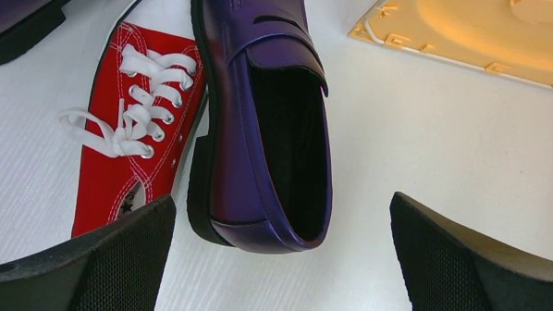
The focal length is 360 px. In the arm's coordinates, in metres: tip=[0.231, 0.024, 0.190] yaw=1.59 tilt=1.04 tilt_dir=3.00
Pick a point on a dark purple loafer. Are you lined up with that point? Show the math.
Dark purple loafer: at (261, 177)
Where the gripper would land if it went straight down: (248, 203)
Offset right in the image ≈ 0.006 m
Offset up in the image ≈ 0.016 m
Image right, in the arm's axes = (cos(yaw), sin(yaw)) = (cos(1.59), sin(1.59)) = (-0.019, 1.000)
Image up, in the arm's axes = (-sin(yaw), cos(yaw)) = (-1.000, -0.019)
Move = offset right × image right + offset up × image up = 0.006 × (-0.019, 1.000) + 0.016 × (-1.000, -0.019) = (-0.016, 0.006) m
Target = tip + move = (0.231, 0.024) + (-0.016, 0.006) = (0.215, 0.030) m
Distance to move = √((-0.016)² + 0.006²) = 0.017 m
Lined up (within 0.02 m)? 0.017 < 0.02, so yes
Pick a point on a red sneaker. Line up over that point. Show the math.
Red sneaker: at (147, 93)
Where the gripper would land if it went straight down: (248, 203)
Offset right in the image ≈ -0.068 m
Offset up in the image ≈ 0.082 m
Image right, in the arm's axes = (cos(yaw), sin(yaw)) = (cos(1.59), sin(1.59)) = (-0.019, 1.000)
Image up, in the arm's axes = (-sin(yaw), cos(yaw)) = (-1.000, -0.019)
Move = offset right × image right + offset up × image up = -0.068 × (-0.019, 1.000) + 0.082 × (-1.000, -0.019) = (-0.081, -0.070) m
Target = tip + move = (0.231, 0.024) + (-0.081, -0.070) = (0.150, -0.046) m
Distance to move = √((-0.081)² + (-0.070)²) = 0.107 m
Lined up before the move (within 0.02 m)? 0.107 ≥ 0.02, so no
